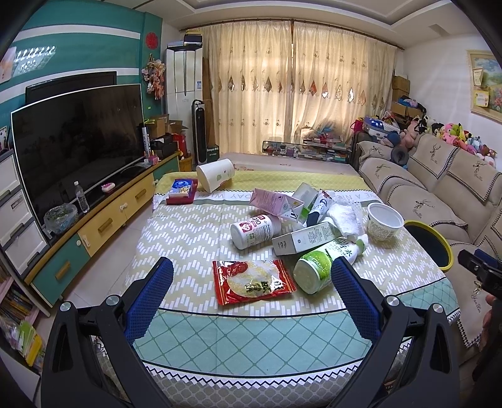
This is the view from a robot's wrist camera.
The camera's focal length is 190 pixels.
<question>what move in the camera's directions, left/right, up/down and forward/back, gets the pink carton at (x=276, y=202) to where the white can at (x=256, y=231) is? (in inches) A rough figure will do. Count right and up and forward as positive. Answer in JSON.</question>
<answer>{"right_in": -1, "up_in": -2, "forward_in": 0}</answer>
<question>When the tipped white container at (x=216, y=174) is moved to the long white carton at (x=306, y=242), is the motion up or down in the image? Answer in JSON.</question>
<answer>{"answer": "down"}</answer>
<question>Looking at the frame, which way is the red snack wrapper from the pink carton at (x=276, y=202), up or down? Answer in JSON.</question>
<answer>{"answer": "down"}</answer>
<question>Does the long white carton at (x=306, y=242) measure less than 0.53 inches in width? Answer in JSON.</question>
<answer>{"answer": false}</answer>
